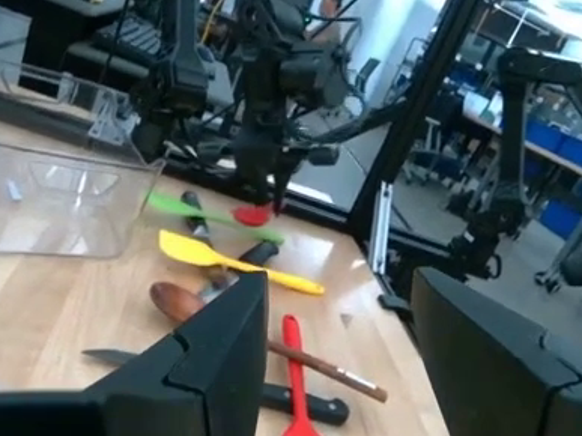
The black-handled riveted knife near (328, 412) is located 31.5 centimeters from the end effector's fingertips.
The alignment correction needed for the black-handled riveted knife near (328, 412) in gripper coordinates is 1.9 centimeters right and 23.5 centimeters down.
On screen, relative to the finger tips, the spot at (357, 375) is lower.
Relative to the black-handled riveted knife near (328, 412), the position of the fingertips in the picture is higher.
